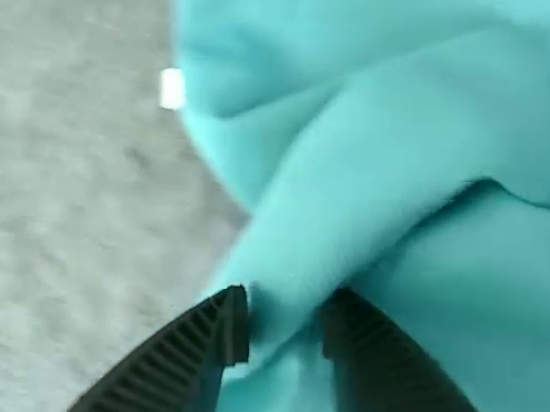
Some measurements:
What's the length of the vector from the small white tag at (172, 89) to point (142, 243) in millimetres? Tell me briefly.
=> 60 millimeters
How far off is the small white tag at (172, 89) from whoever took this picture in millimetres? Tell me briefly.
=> 188 millimeters from the camera.
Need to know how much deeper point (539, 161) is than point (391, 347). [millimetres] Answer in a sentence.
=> Point (539, 161) sits 25 millimeters further back.
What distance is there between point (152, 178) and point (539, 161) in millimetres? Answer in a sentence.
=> I'd say 130 millimeters.
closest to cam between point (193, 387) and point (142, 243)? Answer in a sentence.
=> Pretty sure it's point (193, 387).
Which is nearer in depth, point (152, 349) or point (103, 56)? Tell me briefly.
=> Point (152, 349), by the look of it.
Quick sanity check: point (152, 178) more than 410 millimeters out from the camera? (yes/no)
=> no
